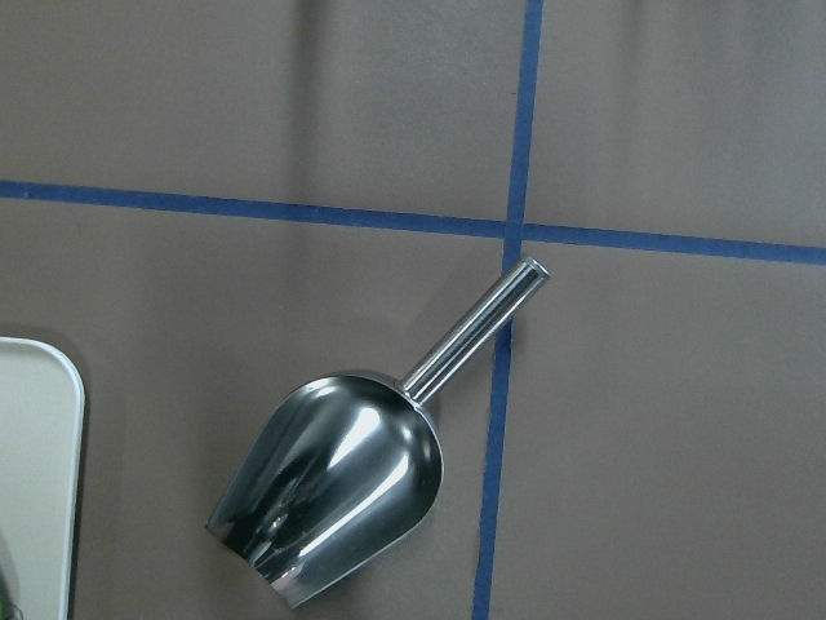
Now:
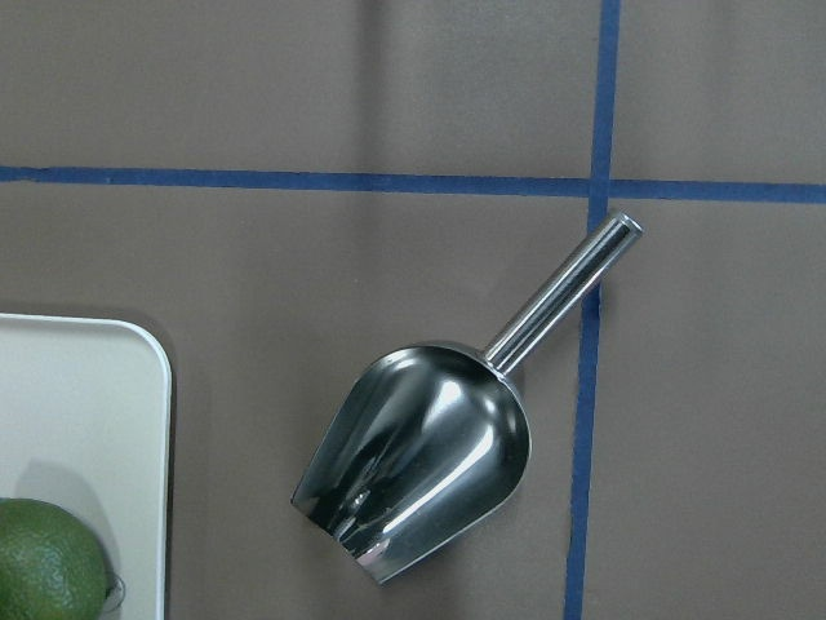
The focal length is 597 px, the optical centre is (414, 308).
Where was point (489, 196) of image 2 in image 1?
[413, 233]
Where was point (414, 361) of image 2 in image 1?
[335, 388]
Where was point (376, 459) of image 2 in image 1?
[295, 483]
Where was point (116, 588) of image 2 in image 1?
[14, 618]
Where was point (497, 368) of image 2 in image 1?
[414, 398]
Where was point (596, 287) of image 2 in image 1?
[508, 324]
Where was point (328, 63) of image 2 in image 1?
[261, 95]
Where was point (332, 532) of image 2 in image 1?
[247, 557]
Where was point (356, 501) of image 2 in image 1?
[274, 525]
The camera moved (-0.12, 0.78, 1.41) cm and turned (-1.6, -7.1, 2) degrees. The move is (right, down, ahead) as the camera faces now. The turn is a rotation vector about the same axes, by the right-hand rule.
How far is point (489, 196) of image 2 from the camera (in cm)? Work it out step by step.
Same point in image 1: (413, 233)
Lens distortion: small
Without the rotation = (413, 233) rotated by (1.6, 7.1, -2) degrees = (485, 214)
Shift in y = 214 - 196 = 18 px
Pixels from centre = 214 - 308 = -94 px
Depth = (focal length * move down - pixels from centre * move ahead) / shift = (597 * 0.78 - (-94) * 1.41) / 18 = (465.66 - (-132.54)) / 18 = 598.2 / 18 = 33.2 cm
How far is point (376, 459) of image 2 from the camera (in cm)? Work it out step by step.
Same point in image 1: (295, 483)
Lens distortion: small
Without the rotation = (295, 483) rotated by (1.6, 7.1, -2) degrees = (377, 465)
Shift in y = 465 - 459 = 6 px, too small to triangulate
Estimated depth ≈ 32.1 cm
